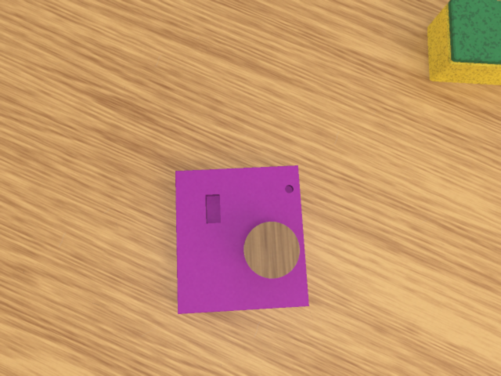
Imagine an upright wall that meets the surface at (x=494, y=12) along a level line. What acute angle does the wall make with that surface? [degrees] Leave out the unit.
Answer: 90
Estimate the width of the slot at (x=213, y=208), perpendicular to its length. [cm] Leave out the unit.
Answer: 1.2
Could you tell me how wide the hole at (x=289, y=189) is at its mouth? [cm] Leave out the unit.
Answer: 0.7
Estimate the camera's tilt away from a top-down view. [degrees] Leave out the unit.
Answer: 10
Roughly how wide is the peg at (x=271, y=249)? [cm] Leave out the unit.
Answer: 4.0
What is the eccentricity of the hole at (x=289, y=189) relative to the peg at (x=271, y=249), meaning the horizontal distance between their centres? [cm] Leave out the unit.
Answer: 5.1
